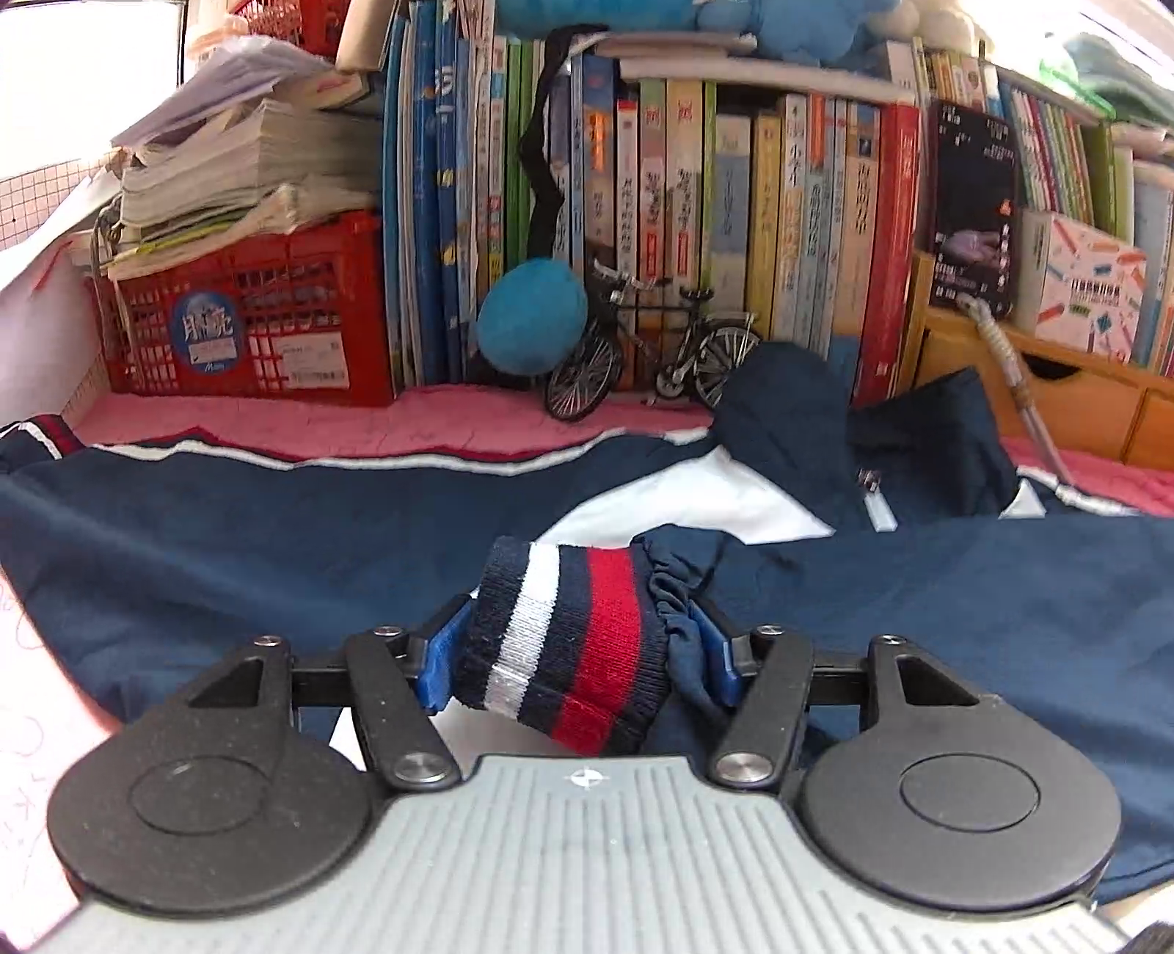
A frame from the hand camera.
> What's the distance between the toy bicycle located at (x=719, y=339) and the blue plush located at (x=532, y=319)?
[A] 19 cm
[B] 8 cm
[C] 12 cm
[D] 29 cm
[C] 12 cm
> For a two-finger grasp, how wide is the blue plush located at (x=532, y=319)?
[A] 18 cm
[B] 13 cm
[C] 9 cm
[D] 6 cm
[D] 6 cm
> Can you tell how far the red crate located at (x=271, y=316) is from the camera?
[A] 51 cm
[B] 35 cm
[B] 35 cm
